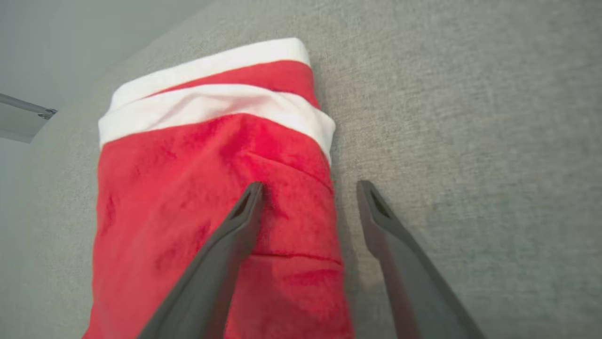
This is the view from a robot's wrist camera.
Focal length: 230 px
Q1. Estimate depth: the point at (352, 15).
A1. 0.135 m

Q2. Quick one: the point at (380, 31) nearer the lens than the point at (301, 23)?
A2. yes

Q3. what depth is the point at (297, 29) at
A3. 0.153 m

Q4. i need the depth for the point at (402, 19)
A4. 0.120 m

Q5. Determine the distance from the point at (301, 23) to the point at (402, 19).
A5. 0.065 m

